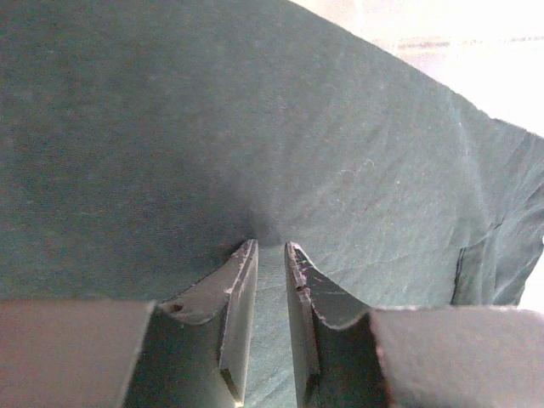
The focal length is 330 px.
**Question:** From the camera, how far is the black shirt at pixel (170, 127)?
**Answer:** 111 millimeters

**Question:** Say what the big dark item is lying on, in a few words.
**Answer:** A pale, whitish surface

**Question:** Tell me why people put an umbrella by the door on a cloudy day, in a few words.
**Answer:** To remember it if it rains

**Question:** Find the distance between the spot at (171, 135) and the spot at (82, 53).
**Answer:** 34 millimeters

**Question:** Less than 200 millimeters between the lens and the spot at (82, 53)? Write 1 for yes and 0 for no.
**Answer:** 1

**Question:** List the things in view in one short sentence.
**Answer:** A dark piece of cloth, a pale surface and the two jaws of a gripper are in view.

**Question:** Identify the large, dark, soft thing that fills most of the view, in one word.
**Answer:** Cloth

